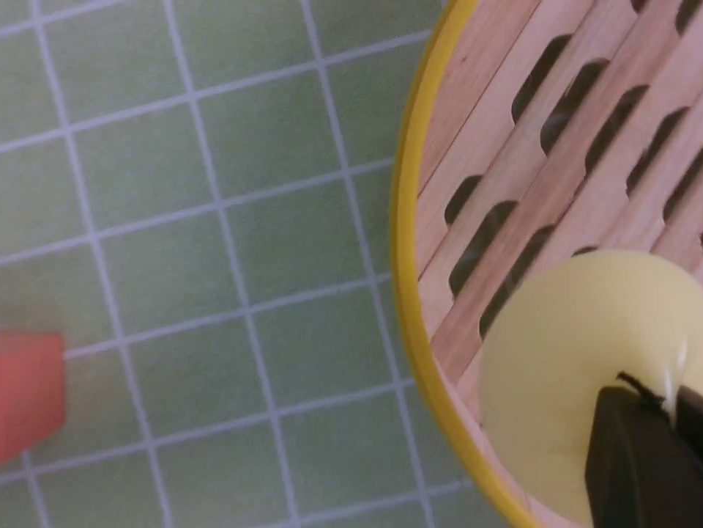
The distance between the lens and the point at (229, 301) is 25 cm.
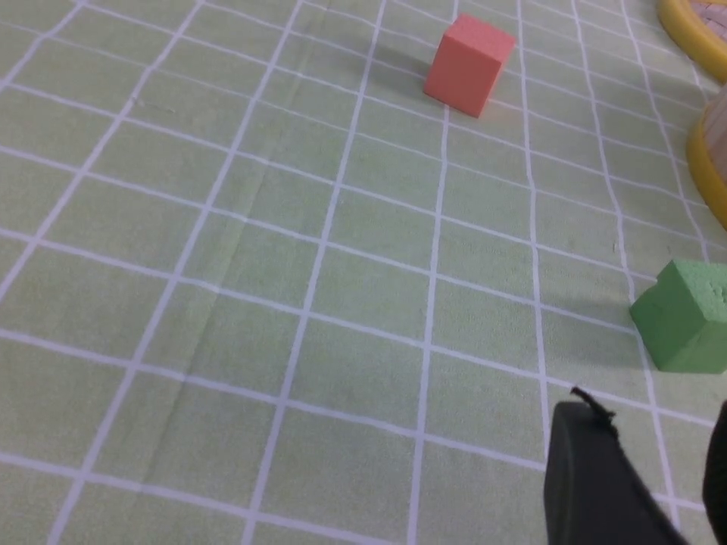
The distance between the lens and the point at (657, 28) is 56 cm.
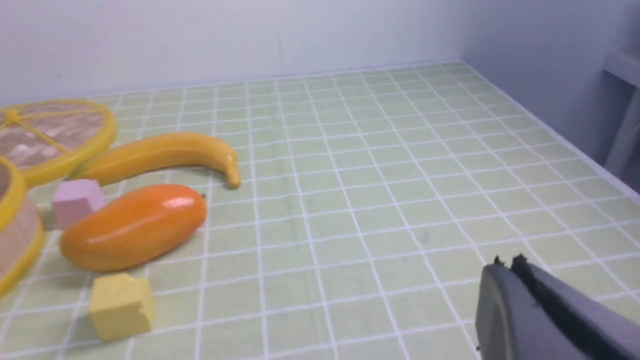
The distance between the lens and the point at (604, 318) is 9 cm.
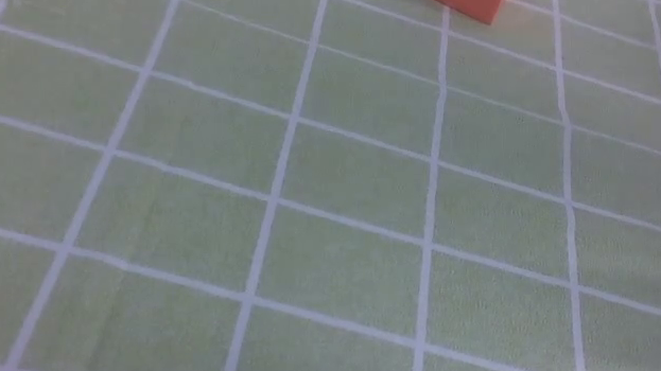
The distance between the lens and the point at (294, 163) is 29 cm.
